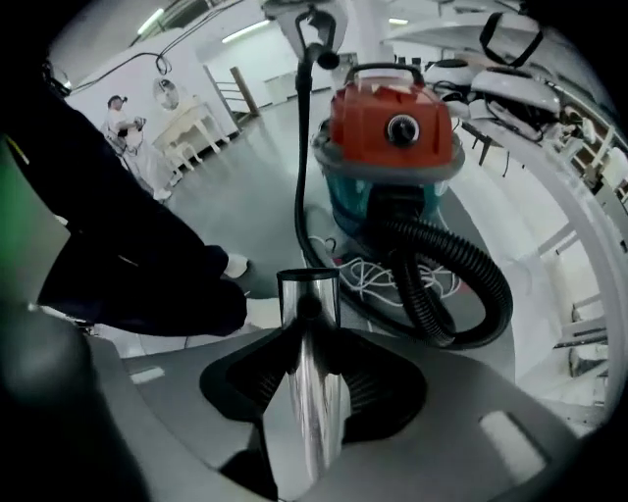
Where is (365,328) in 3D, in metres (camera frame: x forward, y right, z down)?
(0.381, 0.146, 0.213)

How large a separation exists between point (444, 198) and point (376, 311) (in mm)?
550

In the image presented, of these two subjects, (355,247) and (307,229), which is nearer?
(355,247)

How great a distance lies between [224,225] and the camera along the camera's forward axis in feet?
2.567

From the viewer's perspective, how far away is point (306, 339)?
0.085 m

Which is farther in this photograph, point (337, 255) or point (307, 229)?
point (307, 229)

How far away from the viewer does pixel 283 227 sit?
0.642 m

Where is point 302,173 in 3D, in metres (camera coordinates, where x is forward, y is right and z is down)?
(0.543, -0.045, -0.322)

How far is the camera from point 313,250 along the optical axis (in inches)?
19.95

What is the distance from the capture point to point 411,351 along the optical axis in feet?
0.172

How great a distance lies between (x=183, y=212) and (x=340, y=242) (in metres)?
1.487

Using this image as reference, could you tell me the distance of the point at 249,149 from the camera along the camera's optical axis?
4.246 feet

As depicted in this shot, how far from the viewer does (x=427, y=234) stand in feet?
0.436

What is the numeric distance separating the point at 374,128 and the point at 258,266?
57.0 centimetres

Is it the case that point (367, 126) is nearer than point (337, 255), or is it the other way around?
point (367, 126)

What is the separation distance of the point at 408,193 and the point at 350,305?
0.315 m

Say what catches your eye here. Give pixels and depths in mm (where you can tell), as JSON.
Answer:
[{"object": "vacuum", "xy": [392, 122]}, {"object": "chrome wand", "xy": [312, 333], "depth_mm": 86}, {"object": "thick corrugated hose", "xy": [461, 275]}, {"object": "white cord", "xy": [384, 278]}]

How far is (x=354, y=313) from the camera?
0.408 meters
